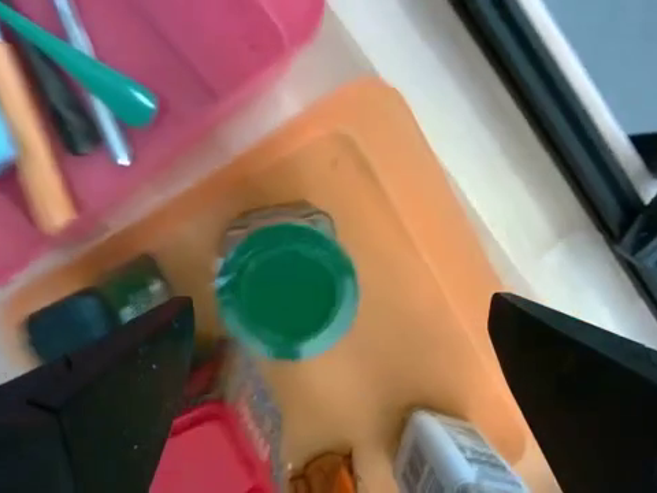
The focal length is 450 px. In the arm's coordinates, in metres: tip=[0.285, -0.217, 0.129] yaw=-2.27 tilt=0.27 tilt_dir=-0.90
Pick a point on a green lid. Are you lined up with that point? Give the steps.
Green lid: at (285, 291)
Going straight down, the gripper lands at: (340, 294)
Offset right in the image ≈ -0.017 m
Offset up in the image ≈ 0.001 m
Image right, in the arm's axes = (cos(yaw), sin(yaw)) = (cos(-2.27), sin(-2.27)) = (-0.644, -0.765)
Image up, in the arm's axes = (-sin(yaw), cos(yaw)) = (0.765, -0.644)
Move = offset right · image right + offset up · image up = -0.017 · (-0.644, -0.765) + 0.001 · (0.765, -0.644) = (0.012, 0.012) m
New position = tip + move = (0.285, -0.217) + (0.012, 0.012) = (0.297, -0.205) m
Distance to move = √(0.012² + 0.012²) = 0.017 m
Lined up (within 0.02 m)? 0.017 < 0.02, so yes
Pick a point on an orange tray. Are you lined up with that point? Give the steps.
Orange tray: at (414, 178)
Going straight down, the gripper lands at: (340, 294)
Offset right in the image ≈ 0.054 m
Offset up in the image ≈ 0.041 m
Image right, in the arm's axes = (cos(yaw), sin(yaw)) = (cos(-2.27), sin(-2.27)) = (-0.644, -0.765)
Image up, in the arm's axes = (-sin(yaw), cos(yaw)) = (0.765, -0.644)
Move = offset right · image right + offset up · image up = 0.054 · (-0.644, -0.765) + 0.041 · (0.765, -0.644) = (-0.003, -0.068) m
New position = tip + move = (0.285, -0.217) + (-0.003, -0.068) = (0.282, -0.285) m
Distance to move = √((-0.003)² + (-0.068)²) = 0.068 m
Lined up (within 0.02 m)? 0.068 ≥ 0.02, so no
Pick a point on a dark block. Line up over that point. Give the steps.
Dark block: at (81, 322)
Going straight down, the gripper lands at: (340, 294)
Offset right in the image ≈ -0.091 m
Offset up in the image ≈ -0.015 m
Image right, in the arm's axes = (cos(yaw), sin(yaw)) = (cos(-2.27), sin(-2.27)) = (-0.644, -0.765)
Image up, in the arm's axes = (-sin(yaw), cos(yaw)) = (0.765, -0.644)
Move = offset right · image right + offset up · image up = -0.091 · (-0.644, -0.765) + (-0.015) · (0.765, -0.644) = (0.047, 0.079) m
New position = tip + move = (0.285, -0.217) + (0.047, 0.079) = (0.332, -0.138) m
Distance to move = √(0.047² + 0.079²) = 0.092 m
Already lined up (within 0.02 m)? 0.092 ≥ 0.02, so no
